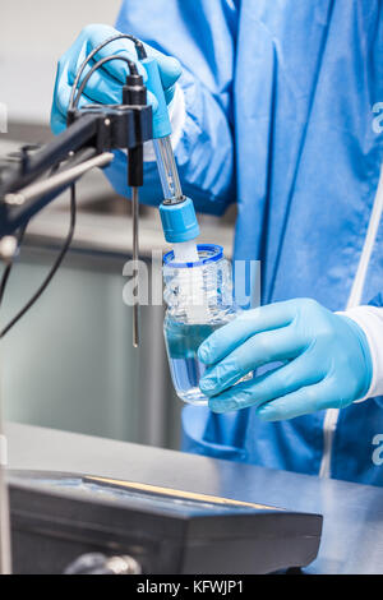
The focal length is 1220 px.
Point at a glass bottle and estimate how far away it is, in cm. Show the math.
Position in the image: (194, 314)
Endpoints: (183, 400), (204, 244)
Size in the image = √((204 − 183)² + (400 − 244)²) = 157 px
Physical size ≈ 11.9 cm
Depth = focal length × physical size ÷ size in the image = 1220 × 11.9 ÷ 157 = 92.5 cm
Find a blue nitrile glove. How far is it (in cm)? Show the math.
Position in the image: (301, 356)
Endpoints: (204, 363), (369, 355)
Size in the image = √((369 − 204)² + (363 − 355)²) = 165 px
Physical size ≈ 12.8 cm
Depth = focal length × physical size ÷ size in the image = 1220 × 12.8 ÷ 165 = 94.6 cm
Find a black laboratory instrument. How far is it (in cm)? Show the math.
Position in the image: (150, 530)
Endpoints: (12, 517), (318, 543)
Size in the image = √((318 − 12)² + (543 − 517)²) = 307 px
Physical size ≈ 18.7 cm
Depth = focal length × physical size ÷ size in the image = 1220 × 18.7 ÷ 307 = 74.3 cm
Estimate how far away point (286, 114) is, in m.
1.114
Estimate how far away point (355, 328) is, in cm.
98.2
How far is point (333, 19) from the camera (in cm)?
107.1
